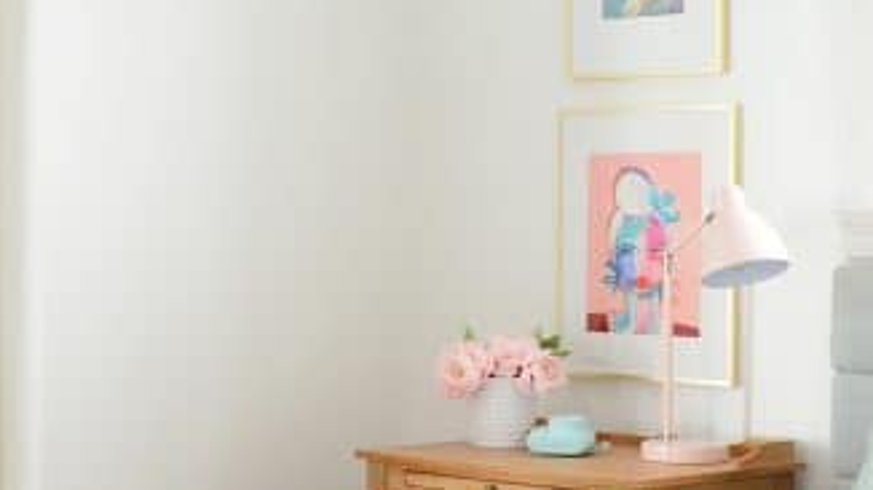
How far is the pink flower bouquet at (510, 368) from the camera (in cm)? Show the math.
Edge pixels: (440, 367), (565, 366)
True size ~ 26.2 cm
Size in the image = sqrt((565 - 440)**2 + (367 - 366)**2) = 125 px
Focal length ~ 2350 px
Distance = focal length * true size / size in the image = 2350 * 26.2 / 125 = 492.6 cm
